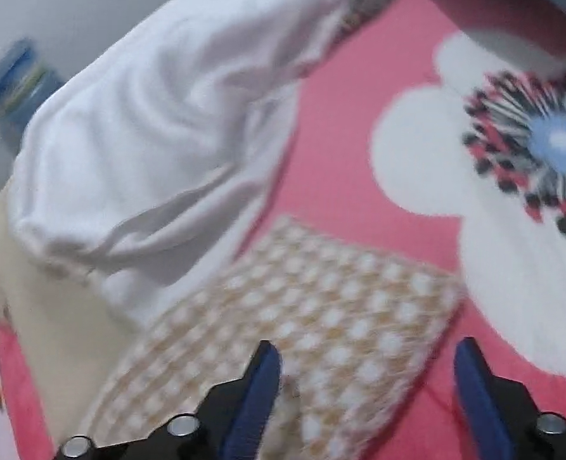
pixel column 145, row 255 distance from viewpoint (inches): 8.2
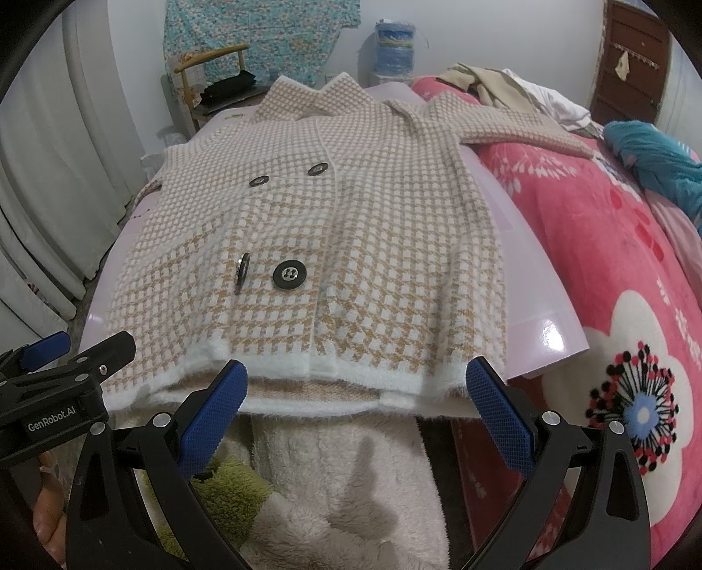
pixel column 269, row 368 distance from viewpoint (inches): 6.6
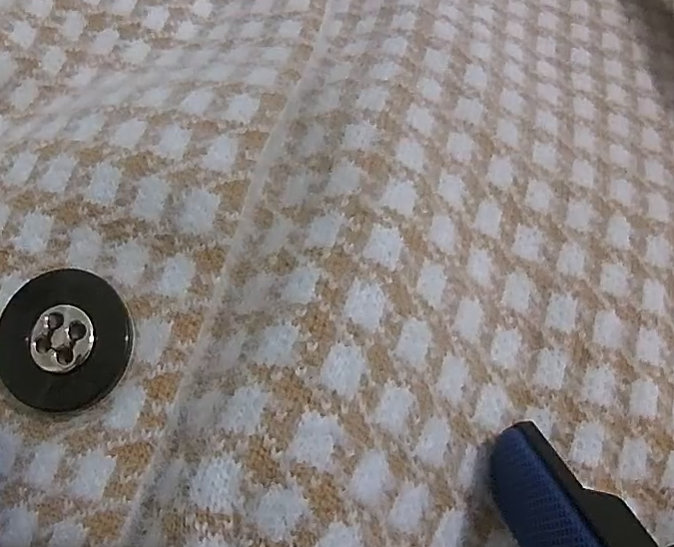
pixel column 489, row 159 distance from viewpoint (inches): 5.6
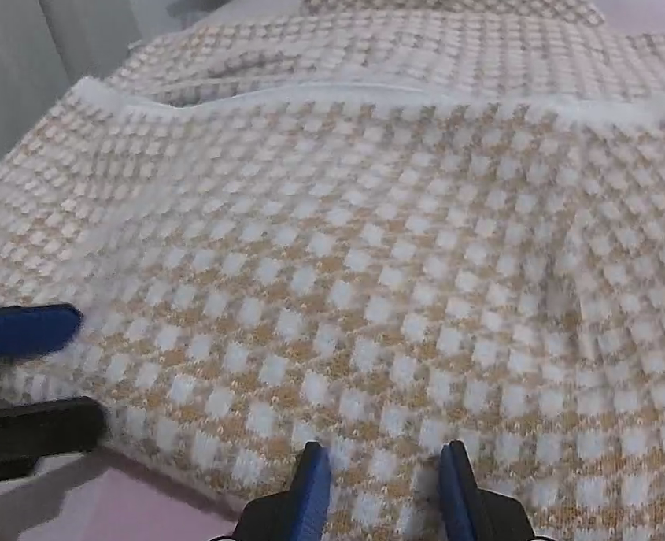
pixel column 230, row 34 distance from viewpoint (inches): 13.4
